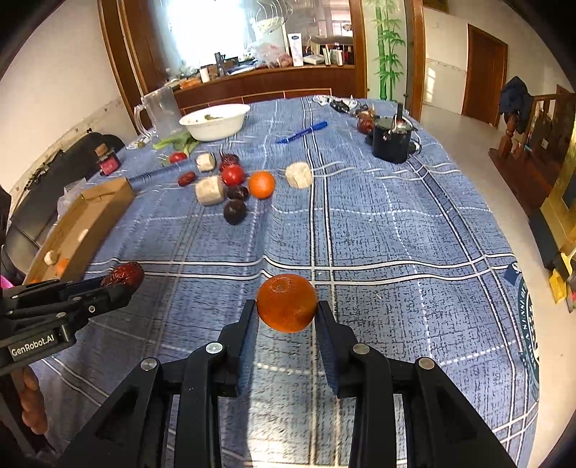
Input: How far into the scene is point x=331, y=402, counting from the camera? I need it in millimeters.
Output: roughly 116mm
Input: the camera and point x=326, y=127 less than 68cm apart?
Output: yes
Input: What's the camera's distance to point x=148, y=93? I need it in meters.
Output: roughly 0.916m
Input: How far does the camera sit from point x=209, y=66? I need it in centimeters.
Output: roughly 79.7cm
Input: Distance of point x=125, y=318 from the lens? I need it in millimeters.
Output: roughly 175mm
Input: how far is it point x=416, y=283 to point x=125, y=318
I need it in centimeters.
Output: roughly 27.4cm
